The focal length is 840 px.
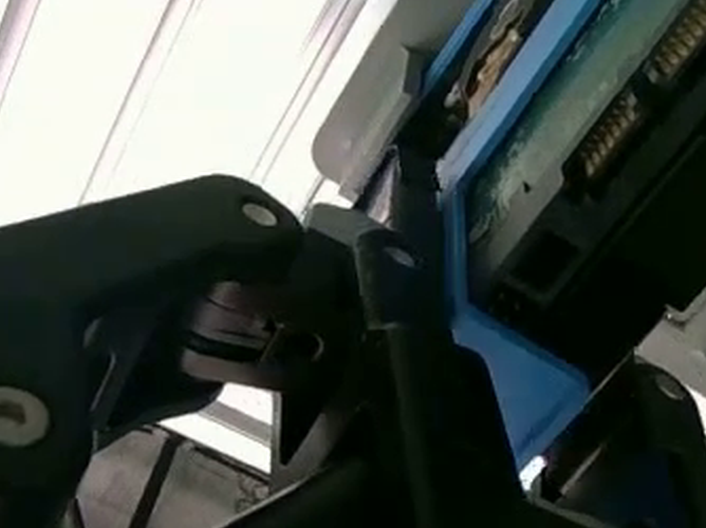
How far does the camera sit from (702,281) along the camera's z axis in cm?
9.7

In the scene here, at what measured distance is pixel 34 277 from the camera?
0.275 feet

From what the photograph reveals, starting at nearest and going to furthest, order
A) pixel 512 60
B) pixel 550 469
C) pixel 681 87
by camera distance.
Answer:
1. pixel 681 87
2. pixel 550 469
3. pixel 512 60

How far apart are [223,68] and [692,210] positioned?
0.19 meters

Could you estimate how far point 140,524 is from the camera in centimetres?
125.8

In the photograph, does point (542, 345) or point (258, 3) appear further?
point (258, 3)

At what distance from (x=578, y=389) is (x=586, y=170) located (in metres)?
0.03

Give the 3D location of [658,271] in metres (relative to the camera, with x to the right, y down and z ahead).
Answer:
(0.037, 0.001, 0.098)

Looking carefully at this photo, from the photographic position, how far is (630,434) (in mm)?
110

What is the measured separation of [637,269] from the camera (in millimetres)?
98

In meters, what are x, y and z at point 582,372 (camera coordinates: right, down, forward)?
(0.029, 0.014, 0.105)

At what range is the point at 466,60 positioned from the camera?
7.74 inches

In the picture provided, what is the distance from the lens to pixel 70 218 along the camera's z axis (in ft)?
0.31

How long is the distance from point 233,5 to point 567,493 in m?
0.18

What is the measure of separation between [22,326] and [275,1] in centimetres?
18.6

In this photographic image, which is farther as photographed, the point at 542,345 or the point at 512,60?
the point at 512,60

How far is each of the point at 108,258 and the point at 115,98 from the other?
7.33 inches

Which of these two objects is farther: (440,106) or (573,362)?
(440,106)

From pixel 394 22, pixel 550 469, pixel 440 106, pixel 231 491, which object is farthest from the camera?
pixel 231 491

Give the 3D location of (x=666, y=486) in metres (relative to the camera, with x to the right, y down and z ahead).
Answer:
(0.037, 0.026, 0.094)

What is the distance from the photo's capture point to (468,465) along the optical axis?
79 millimetres

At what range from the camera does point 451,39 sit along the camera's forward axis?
226 millimetres

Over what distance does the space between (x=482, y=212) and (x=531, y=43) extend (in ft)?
0.11
